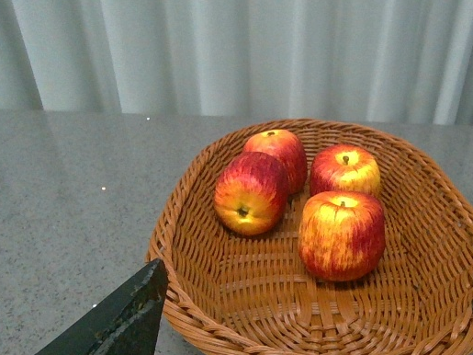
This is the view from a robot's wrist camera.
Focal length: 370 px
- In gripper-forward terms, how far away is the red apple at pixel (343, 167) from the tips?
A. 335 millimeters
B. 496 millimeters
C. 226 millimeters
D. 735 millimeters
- C.
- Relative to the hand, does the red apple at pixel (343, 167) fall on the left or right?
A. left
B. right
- B.
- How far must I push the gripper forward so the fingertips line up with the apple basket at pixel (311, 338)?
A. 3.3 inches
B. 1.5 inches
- A.
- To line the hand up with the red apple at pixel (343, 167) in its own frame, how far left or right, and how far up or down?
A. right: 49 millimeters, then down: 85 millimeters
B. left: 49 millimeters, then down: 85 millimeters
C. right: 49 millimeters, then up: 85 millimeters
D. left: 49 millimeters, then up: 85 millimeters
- A.
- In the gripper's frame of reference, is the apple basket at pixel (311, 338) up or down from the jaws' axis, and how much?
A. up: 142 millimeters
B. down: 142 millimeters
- B.
